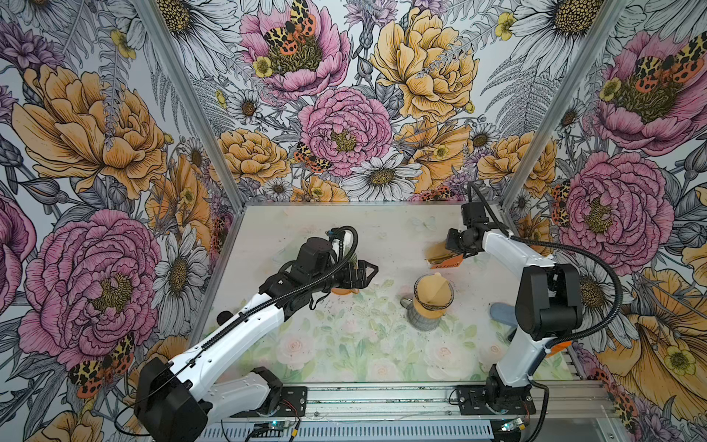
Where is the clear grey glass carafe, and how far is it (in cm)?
(418, 321), 85.6 cm
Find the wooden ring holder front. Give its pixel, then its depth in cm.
(424, 312), 80.9 cm
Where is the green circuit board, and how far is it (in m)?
(506, 427), 0.719 m
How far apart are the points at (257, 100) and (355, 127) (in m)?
0.34
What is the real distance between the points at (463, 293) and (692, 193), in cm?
59.2
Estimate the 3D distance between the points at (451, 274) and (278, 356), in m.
0.64
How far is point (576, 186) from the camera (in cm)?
88.1
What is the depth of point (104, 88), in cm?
62.1
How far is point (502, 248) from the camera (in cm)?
63.7
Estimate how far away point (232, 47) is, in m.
0.82
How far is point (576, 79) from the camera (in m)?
0.86
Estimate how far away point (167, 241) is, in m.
0.82
